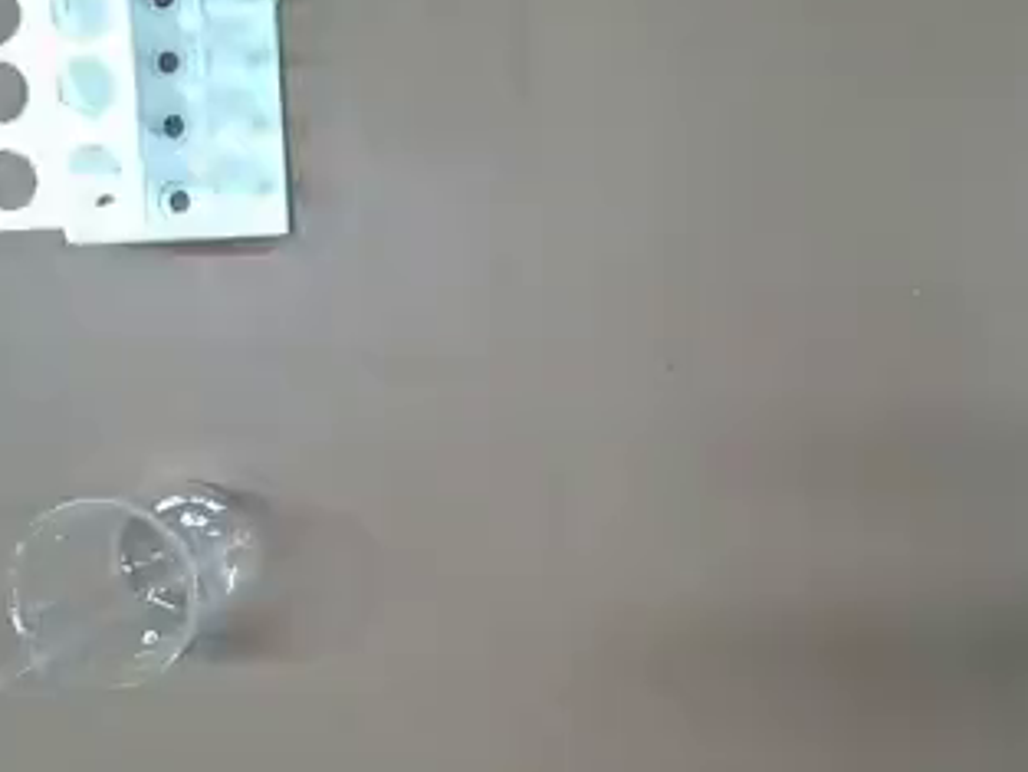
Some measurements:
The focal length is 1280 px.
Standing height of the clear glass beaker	4.1 centimetres
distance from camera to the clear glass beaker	60.7 centimetres
